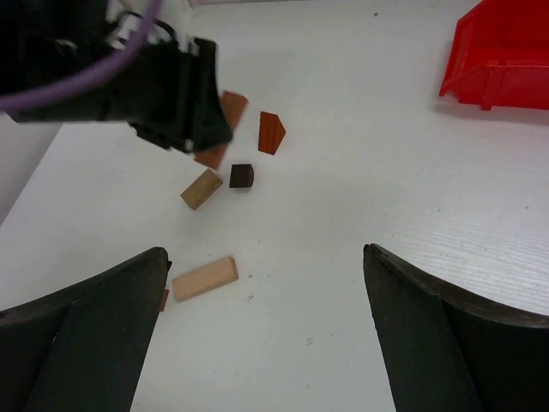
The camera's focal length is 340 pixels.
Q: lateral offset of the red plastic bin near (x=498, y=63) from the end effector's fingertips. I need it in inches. Right: 9.4 in.
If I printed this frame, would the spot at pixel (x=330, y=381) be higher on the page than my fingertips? No.
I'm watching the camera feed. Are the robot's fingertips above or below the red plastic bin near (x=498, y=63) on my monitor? Below.
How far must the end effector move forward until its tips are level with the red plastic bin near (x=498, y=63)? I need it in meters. ~0.258 m.
